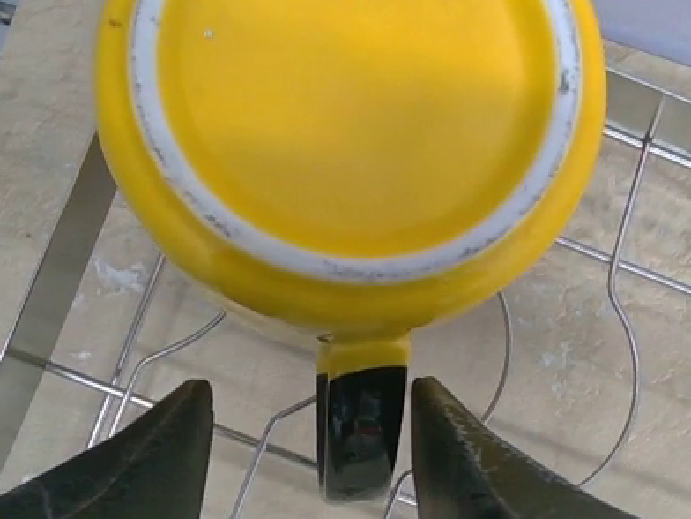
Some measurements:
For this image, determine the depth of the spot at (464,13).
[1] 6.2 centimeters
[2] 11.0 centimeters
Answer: [2]
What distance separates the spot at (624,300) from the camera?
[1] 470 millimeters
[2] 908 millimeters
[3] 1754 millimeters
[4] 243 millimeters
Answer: [4]
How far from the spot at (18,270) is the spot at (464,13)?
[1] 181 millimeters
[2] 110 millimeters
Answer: [1]
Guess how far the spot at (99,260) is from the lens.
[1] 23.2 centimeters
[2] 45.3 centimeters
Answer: [1]
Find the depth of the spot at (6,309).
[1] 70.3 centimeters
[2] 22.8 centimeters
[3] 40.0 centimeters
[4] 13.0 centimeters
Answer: [2]
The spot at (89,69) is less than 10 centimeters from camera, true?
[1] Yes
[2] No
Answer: [2]
